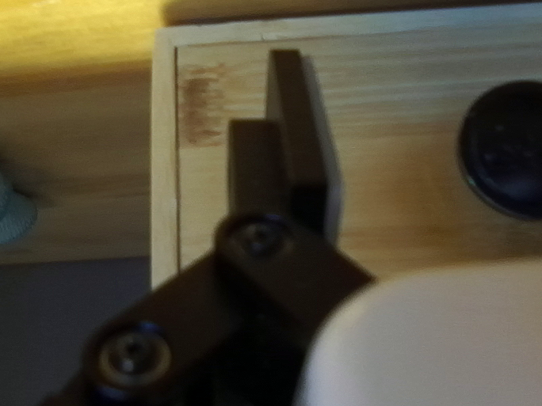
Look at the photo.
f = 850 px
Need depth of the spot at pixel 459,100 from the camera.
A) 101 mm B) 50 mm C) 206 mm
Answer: C) 206 mm
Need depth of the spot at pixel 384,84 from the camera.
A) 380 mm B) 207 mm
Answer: B) 207 mm
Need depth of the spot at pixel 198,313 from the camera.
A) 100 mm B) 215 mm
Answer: A) 100 mm
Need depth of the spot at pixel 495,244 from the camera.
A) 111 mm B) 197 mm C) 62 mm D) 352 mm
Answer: B) 197 mm
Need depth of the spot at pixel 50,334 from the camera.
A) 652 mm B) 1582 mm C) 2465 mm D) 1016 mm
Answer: A) 652 mm
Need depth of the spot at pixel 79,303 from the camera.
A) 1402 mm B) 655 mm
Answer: B) 655 mm
